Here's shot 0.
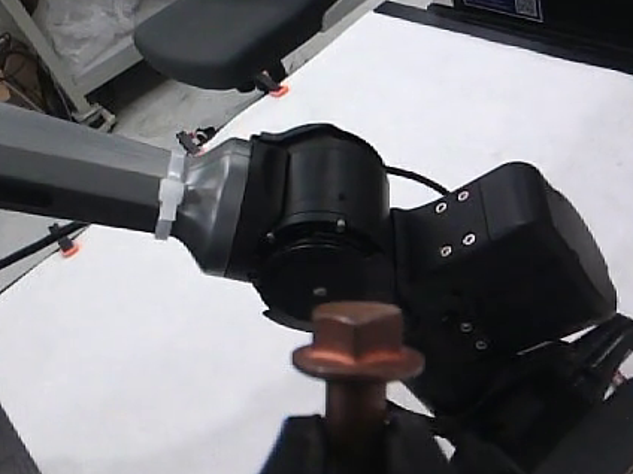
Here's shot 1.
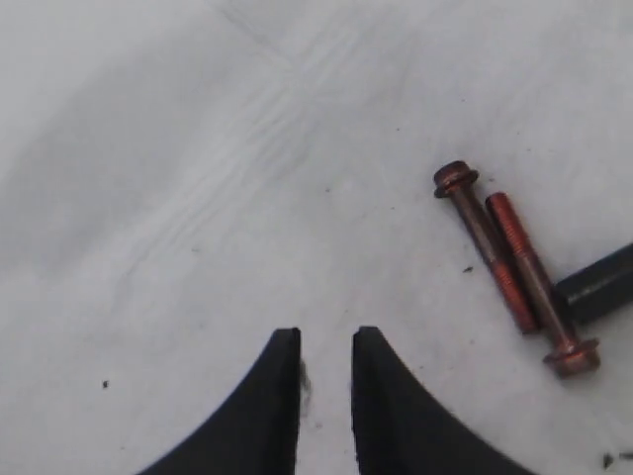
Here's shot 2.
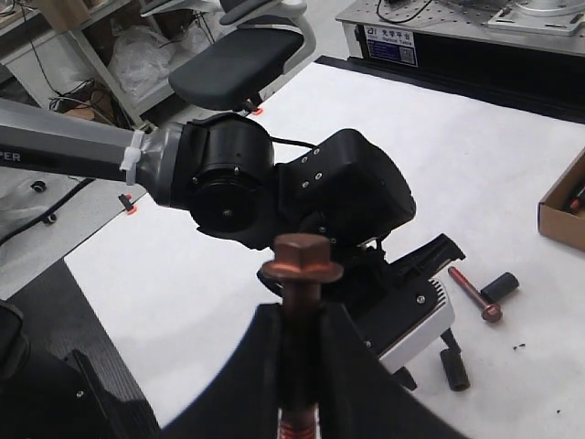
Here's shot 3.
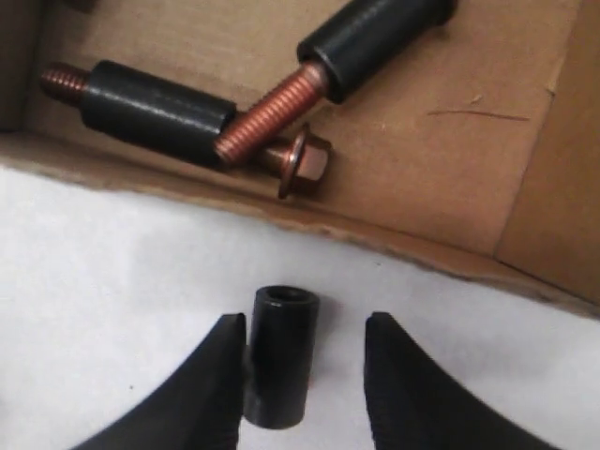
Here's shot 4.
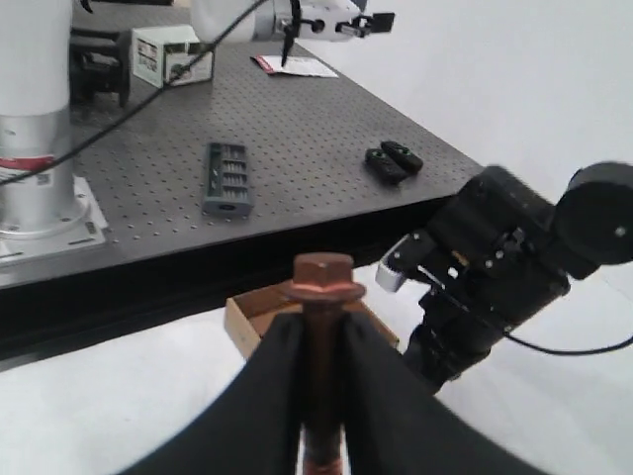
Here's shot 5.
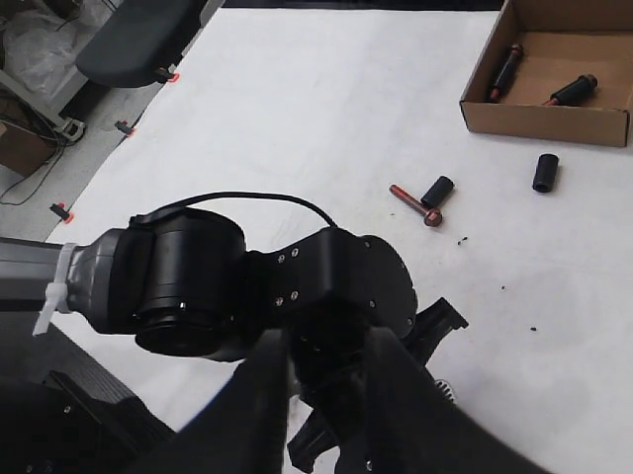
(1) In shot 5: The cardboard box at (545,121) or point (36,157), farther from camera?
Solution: point (36,157)
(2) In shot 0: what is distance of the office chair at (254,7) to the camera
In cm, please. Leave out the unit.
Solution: 164.2
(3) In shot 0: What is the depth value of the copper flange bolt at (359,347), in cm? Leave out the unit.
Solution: 10.2
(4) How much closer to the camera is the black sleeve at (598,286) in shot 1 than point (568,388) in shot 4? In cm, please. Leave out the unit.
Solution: 43.9
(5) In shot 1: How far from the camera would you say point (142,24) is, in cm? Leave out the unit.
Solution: 32.4
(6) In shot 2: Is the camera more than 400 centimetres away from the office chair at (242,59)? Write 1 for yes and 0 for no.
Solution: 0
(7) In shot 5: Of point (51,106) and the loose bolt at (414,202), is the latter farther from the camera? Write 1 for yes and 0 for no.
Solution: 0
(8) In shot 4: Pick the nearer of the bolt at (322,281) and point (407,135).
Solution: bolt at (322,281)
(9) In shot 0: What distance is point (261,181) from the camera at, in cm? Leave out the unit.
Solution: 29.1
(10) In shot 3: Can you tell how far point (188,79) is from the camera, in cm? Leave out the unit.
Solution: 13.4
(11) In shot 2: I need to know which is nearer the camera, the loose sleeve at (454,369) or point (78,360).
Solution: loose sleeve at (454,369)
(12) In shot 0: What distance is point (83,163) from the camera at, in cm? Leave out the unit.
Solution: 29.8
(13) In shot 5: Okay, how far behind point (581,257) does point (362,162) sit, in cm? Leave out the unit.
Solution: 15.2
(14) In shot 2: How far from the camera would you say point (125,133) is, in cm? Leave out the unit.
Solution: 30.4
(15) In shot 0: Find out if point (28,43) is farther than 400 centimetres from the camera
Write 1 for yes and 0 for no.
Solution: 0
